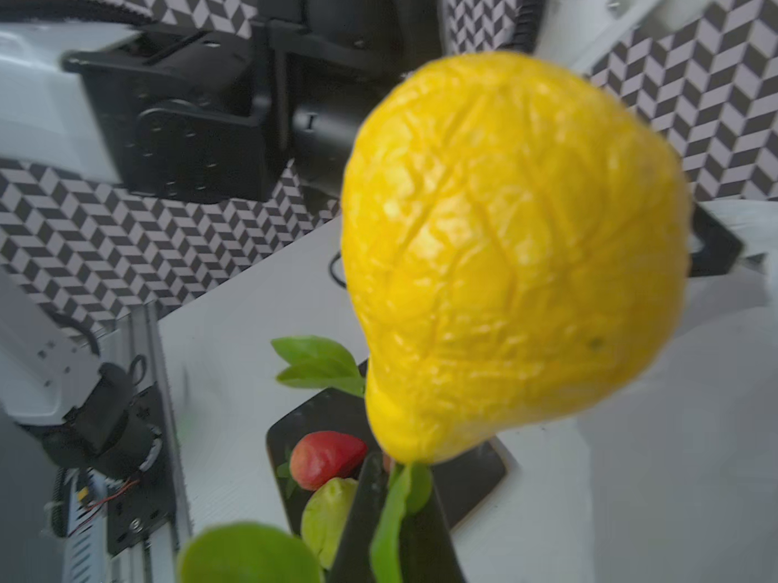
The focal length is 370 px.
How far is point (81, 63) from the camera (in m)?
0.146
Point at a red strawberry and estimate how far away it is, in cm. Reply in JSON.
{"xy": [329, 452], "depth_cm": 36.0}
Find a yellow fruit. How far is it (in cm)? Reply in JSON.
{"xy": [518, 200], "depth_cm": 5.1}
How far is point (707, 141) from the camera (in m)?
0.433
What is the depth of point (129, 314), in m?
0.666
